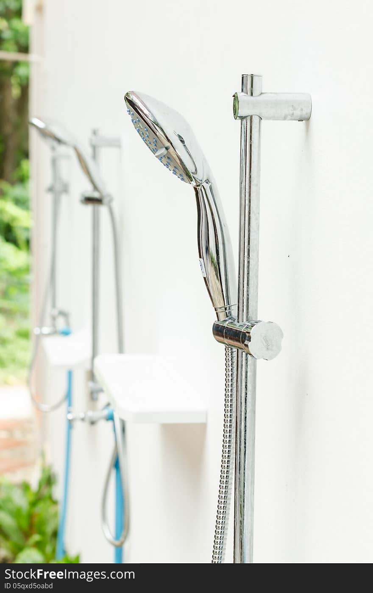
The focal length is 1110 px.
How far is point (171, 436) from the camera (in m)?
1.548
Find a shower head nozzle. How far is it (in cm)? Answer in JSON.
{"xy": [199, 176], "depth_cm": 115.1}
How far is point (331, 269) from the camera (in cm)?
107.9
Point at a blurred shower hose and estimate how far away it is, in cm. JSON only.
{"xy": [39, 325], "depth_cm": 269.2}
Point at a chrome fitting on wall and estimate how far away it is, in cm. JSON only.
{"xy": [273, 106], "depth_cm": 109.8}
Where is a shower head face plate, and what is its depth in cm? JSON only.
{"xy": [167, 137], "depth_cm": 113.0}
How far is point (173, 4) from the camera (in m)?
1.480
